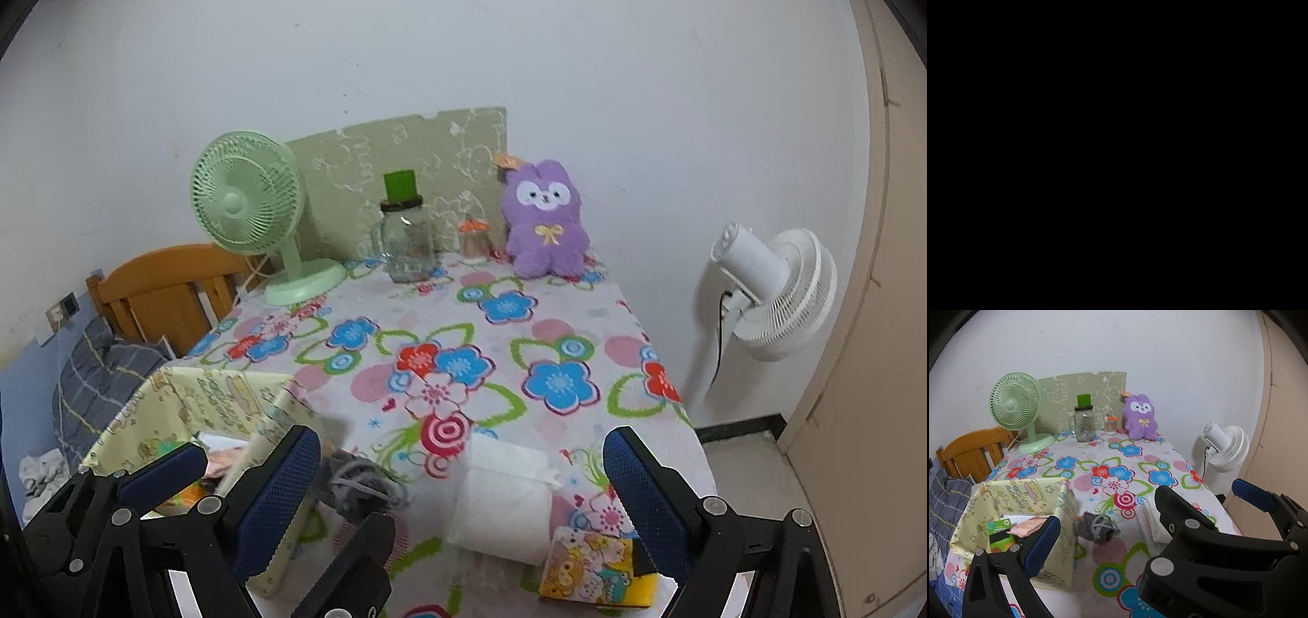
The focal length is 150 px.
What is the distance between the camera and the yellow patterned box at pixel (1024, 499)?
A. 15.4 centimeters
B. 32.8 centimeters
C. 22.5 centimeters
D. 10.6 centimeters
C. 22.5 centimeters
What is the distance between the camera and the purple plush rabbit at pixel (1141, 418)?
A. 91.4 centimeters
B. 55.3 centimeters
B. 55.3 centimeters
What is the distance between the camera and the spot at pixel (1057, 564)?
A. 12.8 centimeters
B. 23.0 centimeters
A. 12.8 centimeters
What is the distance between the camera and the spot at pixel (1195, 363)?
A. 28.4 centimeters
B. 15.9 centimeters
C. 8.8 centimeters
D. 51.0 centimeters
D. 51.0 centimeters
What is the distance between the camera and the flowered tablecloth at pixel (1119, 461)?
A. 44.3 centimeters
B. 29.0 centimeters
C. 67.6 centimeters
A. 44.3 centimeters
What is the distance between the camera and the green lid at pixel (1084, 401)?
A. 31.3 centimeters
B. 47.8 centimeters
B. 47.8 centimeters
